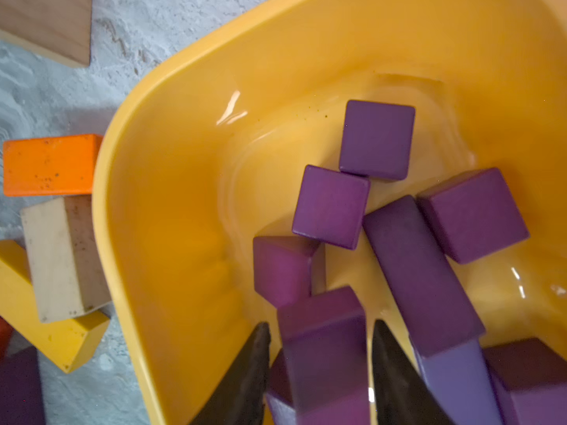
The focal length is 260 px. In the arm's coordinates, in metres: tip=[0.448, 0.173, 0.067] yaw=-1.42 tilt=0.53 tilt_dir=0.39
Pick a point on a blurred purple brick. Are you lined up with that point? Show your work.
Blurred purple brick: pixel (322, 345)
Spot straight below the gripper: (318, 336)
Error right in the picture ≈ 0.003 m
Error up in the picture ≈ 0.002 m
Picture right, in the arm's axes = (cos(yaw), sin(yaw)) = (cos(-1.42), sin(-1.42)) = (0.150, -0.989)
Picture up, in the arm's axes = (-sin(yaw), cos(yaw)) = (0.989, 0.150)
Move = error right · picture right + error up · picture up = 0.003 · (0.150, -0.989) + 0.002 · (0.989, 0.150) = (0.002, -0.003) m
Target = tip + move = (0.448, 0.173) + (0.002, -0.003) = (0.450, 0.170) m
Distance to move = √(0.002² + (-0.003)²) = 0.004 m
Lined up (within 0.02 m)? 0.004 < 0.02, so yes
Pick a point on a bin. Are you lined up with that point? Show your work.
Bin: pixel (169, 183)
Spot straight below the gripper: (318, 336)
Error right in the picture ≈ -0.068 m
Error up in the picture ≈ 0.052 m
Picture right, in the arm's axes = (cos(yaw), sin(yaw)) = (cos(-1.42), sin(-1.42)) = (0.150, -0.989)
Picture up, in the arm's axes = (-sin(yaw), cos(yaw)) = (0.989, 0.150)
Move = error right · picture right + error up · picture up = -0.068 · (0.150, -0.989) + 0.052 · (0.989, 0.150) = (0.041, 0.075) m
Target = tip + move = (0.448, 0.173) + (0.041, 0.075) = (0.489, 0.248) m
Distance to move = √(0.041² + 0.075²) = 0.085 m
Lined up (within 0.02 m)? 0.085 ≥ 0.02, so no
